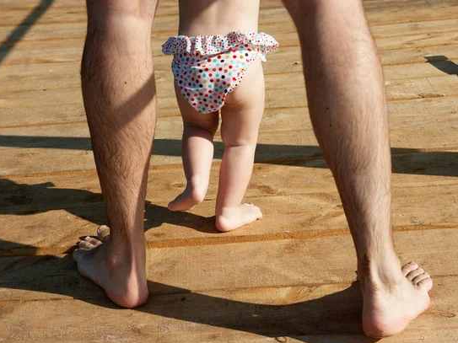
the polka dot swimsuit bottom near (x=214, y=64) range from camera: 1.9 m
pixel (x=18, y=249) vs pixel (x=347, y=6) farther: pixel (x=18, y=249)
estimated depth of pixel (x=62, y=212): 2.1 m
